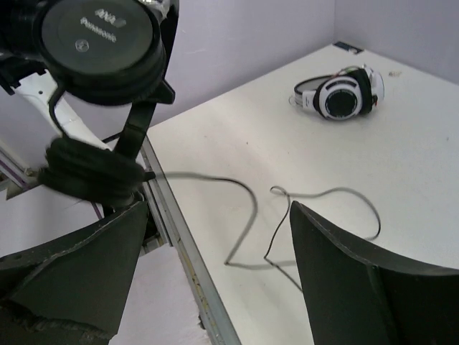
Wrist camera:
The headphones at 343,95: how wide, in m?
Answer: 0.099 meters.
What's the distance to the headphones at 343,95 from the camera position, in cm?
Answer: 59.9 centimeters.
